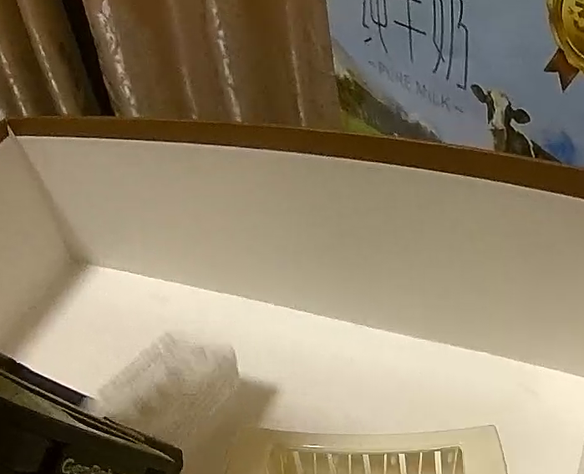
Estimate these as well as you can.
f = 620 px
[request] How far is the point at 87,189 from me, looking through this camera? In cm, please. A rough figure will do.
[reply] around 35 centimetres
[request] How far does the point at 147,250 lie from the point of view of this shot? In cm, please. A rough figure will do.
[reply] around 37 centimetres
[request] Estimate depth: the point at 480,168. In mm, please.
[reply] around 230 millimetres
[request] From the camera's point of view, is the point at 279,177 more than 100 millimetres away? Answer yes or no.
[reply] yes
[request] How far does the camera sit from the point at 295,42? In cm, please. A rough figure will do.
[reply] around 139 centimetres
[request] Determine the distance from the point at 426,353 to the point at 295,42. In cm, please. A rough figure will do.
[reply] around 120 centimetres
